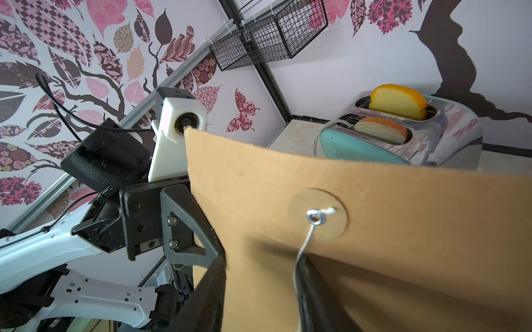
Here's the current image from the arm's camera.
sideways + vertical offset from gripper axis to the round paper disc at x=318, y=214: 2.4 centimetres to the right and 3.5 centimetres up
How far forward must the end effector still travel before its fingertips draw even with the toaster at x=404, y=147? 22.9 centimetres
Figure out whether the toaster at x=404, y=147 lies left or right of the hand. right
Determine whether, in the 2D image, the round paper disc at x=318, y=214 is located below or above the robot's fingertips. above
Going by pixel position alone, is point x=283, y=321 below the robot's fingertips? yes
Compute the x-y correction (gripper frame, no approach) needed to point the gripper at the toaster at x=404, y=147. 24.3 centimetres to the right and 3.4 centimetres down
